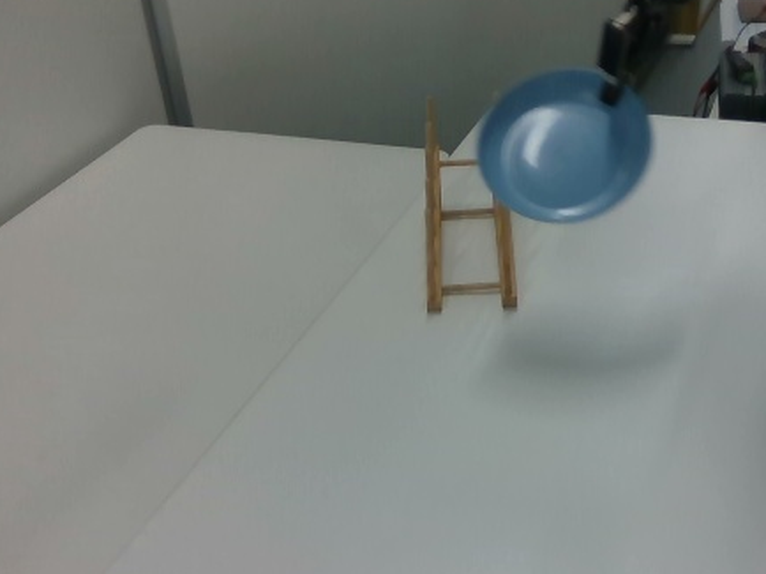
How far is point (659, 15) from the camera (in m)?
1.19
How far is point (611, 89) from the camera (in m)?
1.23
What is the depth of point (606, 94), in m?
1.23
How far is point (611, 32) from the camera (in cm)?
115.3
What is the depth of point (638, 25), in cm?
116.4
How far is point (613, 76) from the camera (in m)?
1.22
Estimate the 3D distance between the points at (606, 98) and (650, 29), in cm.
9.1
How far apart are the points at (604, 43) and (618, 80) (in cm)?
5.9
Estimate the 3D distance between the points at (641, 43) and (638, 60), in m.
0.04
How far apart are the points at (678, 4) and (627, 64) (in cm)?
8.5
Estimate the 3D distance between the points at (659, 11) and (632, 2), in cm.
4.7
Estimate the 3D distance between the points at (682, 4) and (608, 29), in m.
0.08
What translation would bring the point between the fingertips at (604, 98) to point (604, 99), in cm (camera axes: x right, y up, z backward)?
-0.2, -0.5, 0.9
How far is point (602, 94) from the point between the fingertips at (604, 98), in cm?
1.8
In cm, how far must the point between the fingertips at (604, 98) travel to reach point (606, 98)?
1.8
